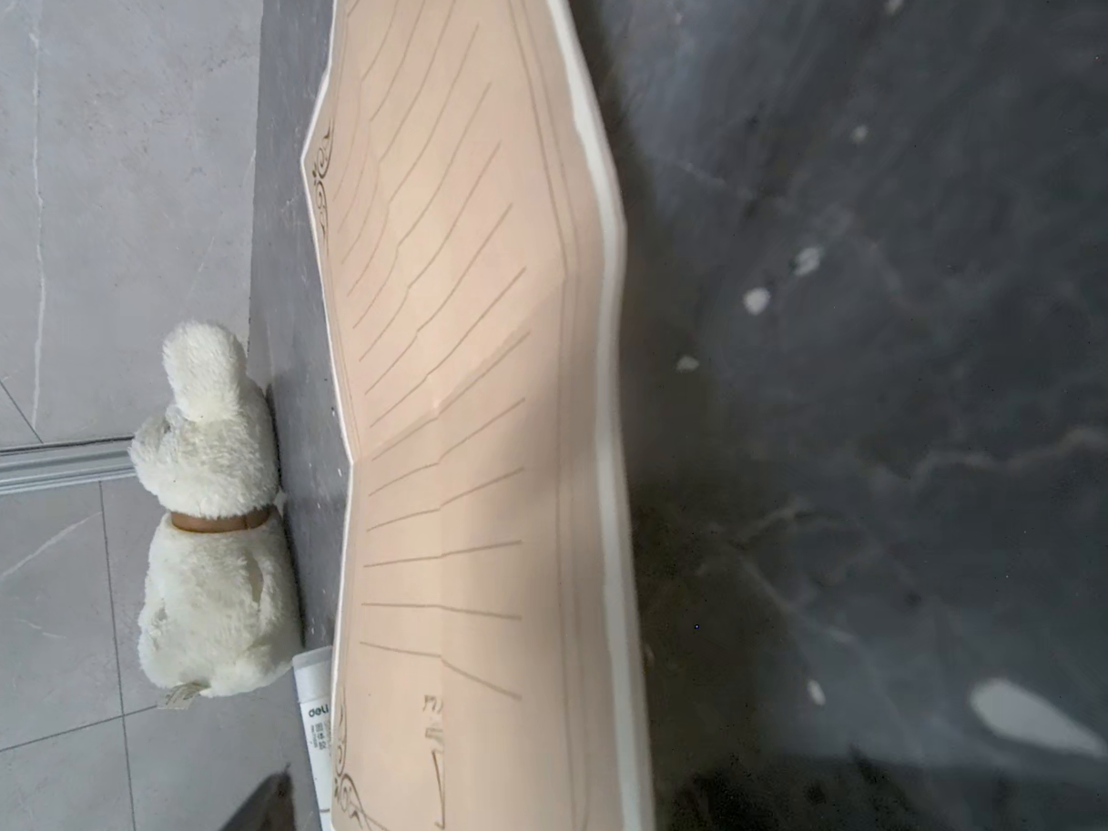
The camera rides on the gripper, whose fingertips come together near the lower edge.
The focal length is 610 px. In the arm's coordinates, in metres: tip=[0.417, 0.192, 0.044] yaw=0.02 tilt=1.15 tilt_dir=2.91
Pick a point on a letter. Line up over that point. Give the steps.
Letter: at (464, 382)
Spot straight below the gripper: (531, 784)
Offset right in the picture ≈ -0.065 m
Offset up in the picture ≈ 0.052 m
Picture right, in the arm's axes = (cos(yaw), sin(yaw)) = (cos(0.02), sin(0.02)) = (1.000, 0.020)
Picture up, in the arm's axes = (-sin(yaw), cos(yaw)) = (-0.020, 1.000)
Move = offset right * picture right + offset up * picture up = -0.065 * (1.000, 0.020) + 0.052 * (-0.020, 1.000) = (-0.066, 0.051) m
New position = tip + move = (0.417, 0.192) + (-0.066, 0.051) = (0.351, 0.243) m
Distance to move = sqrt((-0.066)^2 + 0.051^2) = 0.083 m
Lined up before the move (within 0.02 m)? 0.083 >= 0.02, so no
